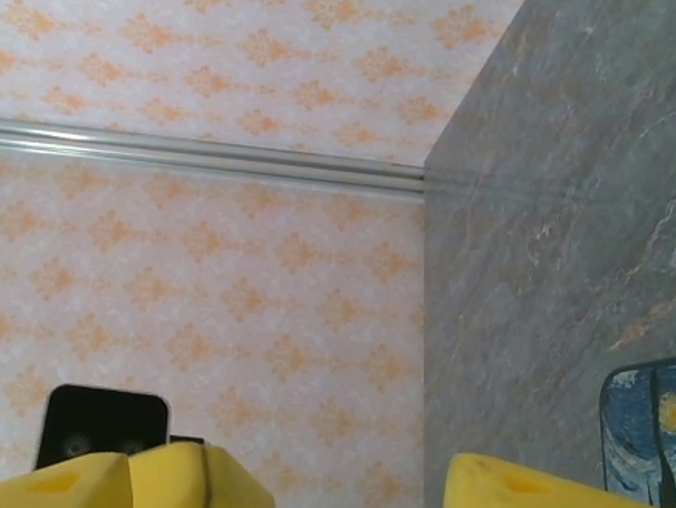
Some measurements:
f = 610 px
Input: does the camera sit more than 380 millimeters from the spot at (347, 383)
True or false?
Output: true
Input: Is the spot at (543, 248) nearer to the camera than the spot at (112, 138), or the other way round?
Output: The spot at (543, 248) is closer.
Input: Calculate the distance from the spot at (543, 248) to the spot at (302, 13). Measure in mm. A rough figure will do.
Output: About 320 millimeters.
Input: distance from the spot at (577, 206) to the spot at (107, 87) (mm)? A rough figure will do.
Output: It's about 549 millimeters.
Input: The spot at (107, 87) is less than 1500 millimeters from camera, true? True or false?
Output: true
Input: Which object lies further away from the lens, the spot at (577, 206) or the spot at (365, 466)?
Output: The spot at (365, 466) is deeper.
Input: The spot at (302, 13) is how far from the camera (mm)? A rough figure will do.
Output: The camera is 581 millimeters from the spot at (302, 13).
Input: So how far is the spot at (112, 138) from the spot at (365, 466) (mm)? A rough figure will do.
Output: About 533 millimeters apart.
